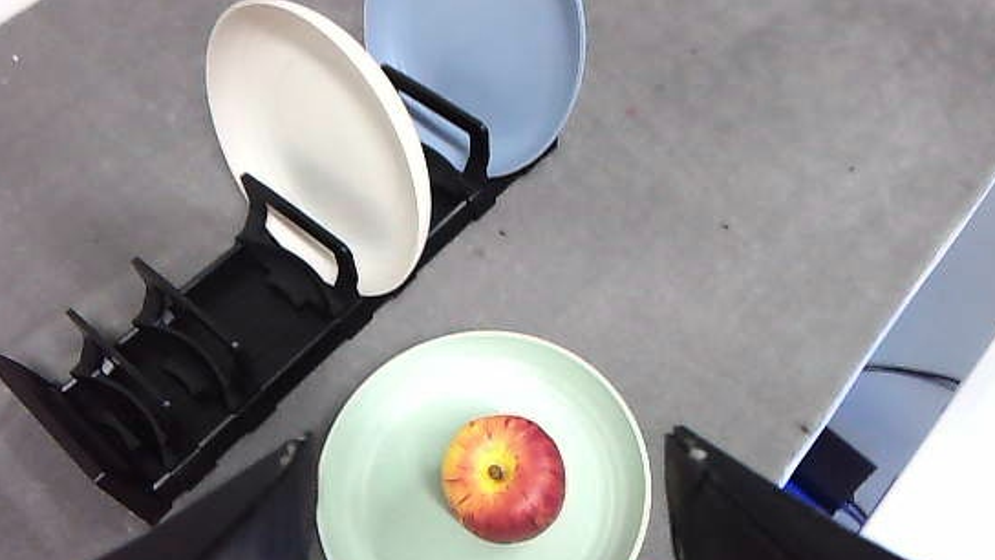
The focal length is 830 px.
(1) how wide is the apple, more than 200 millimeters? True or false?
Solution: false
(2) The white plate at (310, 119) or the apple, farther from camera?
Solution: the white plate
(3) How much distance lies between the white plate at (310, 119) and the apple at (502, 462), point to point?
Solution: 259 millimeters
